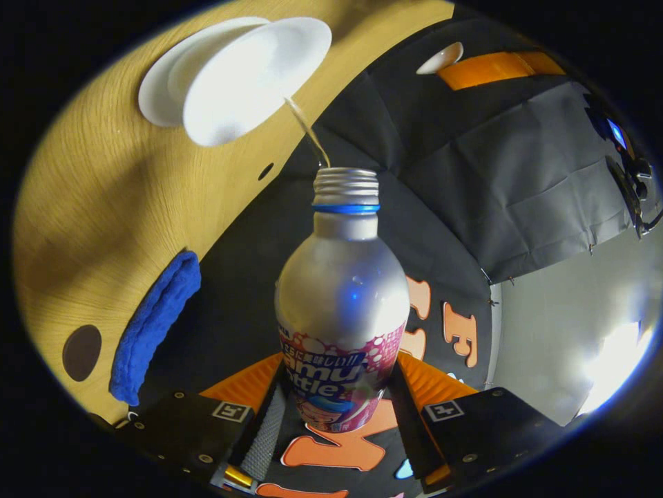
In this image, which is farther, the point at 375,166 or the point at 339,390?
the point at 375,166

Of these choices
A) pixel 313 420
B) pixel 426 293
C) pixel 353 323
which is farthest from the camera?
pixel 426 293

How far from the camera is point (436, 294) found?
0.62 metres

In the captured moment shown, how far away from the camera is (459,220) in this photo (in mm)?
732

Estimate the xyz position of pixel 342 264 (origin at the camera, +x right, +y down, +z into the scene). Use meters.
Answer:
(0.004, 0.006, 0.081)

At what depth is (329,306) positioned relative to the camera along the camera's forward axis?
7.7 centimetres

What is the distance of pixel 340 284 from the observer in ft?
0.26

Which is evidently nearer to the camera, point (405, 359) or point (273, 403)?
point (273, 403)

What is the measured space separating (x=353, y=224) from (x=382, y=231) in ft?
1.76

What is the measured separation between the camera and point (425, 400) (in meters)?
0.07

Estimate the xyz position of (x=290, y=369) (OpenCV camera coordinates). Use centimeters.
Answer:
(-2.1, 6.9, 9.7)

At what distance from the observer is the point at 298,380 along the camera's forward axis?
95mm

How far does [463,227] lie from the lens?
2.444ft

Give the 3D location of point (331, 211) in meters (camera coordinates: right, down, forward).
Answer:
(0.000, -0.016, 0.084)

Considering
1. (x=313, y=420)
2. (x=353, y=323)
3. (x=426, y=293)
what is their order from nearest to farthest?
(x=353, y=323)
(x=313, y=420)
(x=426, y=293)

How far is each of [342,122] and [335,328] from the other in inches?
28.95

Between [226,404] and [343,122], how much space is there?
0.78m

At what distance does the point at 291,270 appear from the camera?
8.9 centimetres

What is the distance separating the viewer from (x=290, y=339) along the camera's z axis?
0.282 ft

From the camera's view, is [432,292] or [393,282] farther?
[432,292]

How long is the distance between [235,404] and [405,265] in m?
0.59

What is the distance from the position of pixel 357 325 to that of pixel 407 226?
61.3 cm

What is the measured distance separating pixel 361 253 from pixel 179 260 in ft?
0.79
